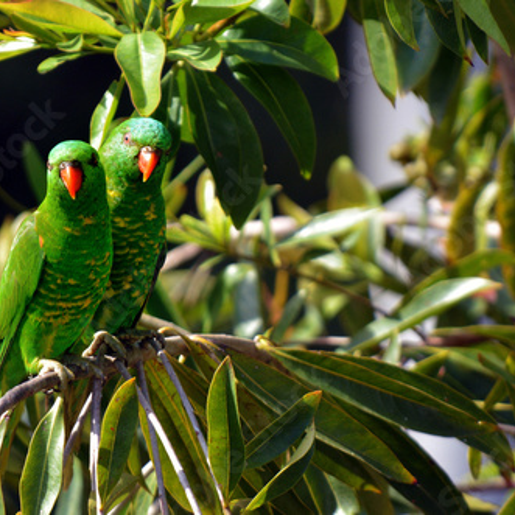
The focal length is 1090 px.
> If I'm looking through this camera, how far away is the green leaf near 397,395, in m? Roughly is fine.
That's 0.68 metres.
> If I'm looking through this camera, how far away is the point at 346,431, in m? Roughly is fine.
That's 0.66 metres.
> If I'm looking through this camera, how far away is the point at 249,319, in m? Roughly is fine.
That's 0.96 metres.
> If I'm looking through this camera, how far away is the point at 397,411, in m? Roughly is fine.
That's 0.68 metres.
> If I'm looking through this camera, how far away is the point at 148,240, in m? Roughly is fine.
That's 0.72 metres.
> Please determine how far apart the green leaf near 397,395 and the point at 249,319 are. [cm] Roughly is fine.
I get 29 centimetres.
